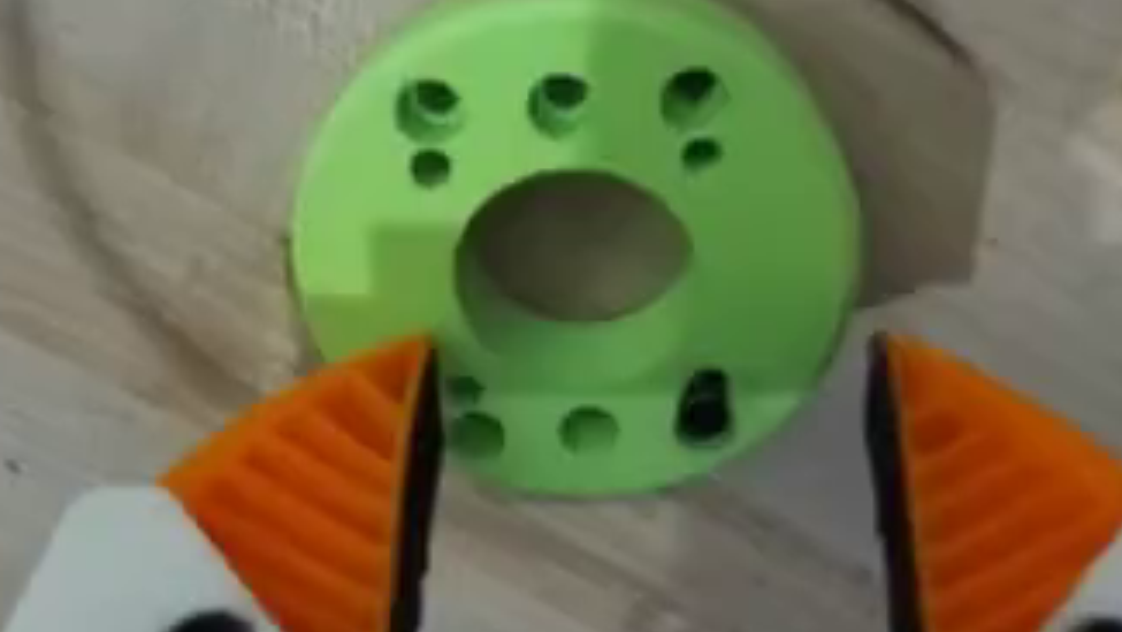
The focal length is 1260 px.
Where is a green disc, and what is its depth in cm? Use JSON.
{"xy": [567, 74], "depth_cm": 17.9}
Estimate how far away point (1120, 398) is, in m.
0.229
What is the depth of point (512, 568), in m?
0.252
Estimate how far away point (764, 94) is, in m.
0.180
